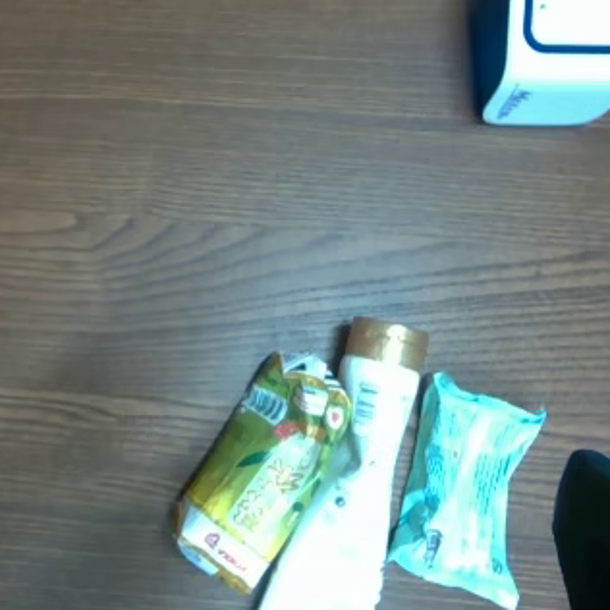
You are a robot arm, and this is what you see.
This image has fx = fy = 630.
In which direction, leftward or rightward from the camera, would a sideways sweep of the packet at pixel (246,497) bring it into contact with the gold cap at pixel (383,340)? Format: JSON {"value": "rightward"}
To crop the gold cap at pixel (383,340) out of this picture while leaving the packet at pixel (246,497) in, which edge, right or left, should the crop come from? Format: JSON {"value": "right"}
